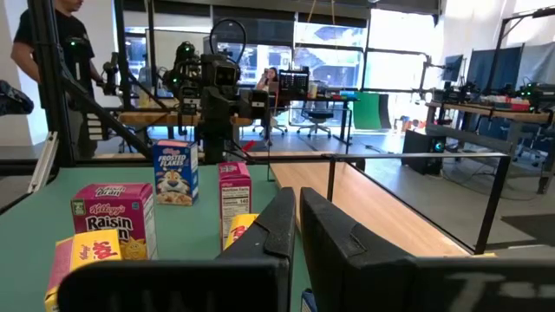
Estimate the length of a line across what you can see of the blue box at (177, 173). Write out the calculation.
True size ≈ 7.9 cm
Endpoints: (154, 173), (197, 173)
Size in the image = 197 − 154 = 43 px
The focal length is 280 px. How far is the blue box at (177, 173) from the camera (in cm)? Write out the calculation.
Depth = focal length × true size / size in the image = 280 × 7.9 / 43 = 51.4 cm
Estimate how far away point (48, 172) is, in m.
0.608
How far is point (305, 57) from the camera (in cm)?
390.8
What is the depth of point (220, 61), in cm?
58.3
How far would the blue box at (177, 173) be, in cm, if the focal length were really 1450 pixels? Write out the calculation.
Depth = focal length × true size / size in the image = 1450 × 7.9 / 43 = 266.4 cm
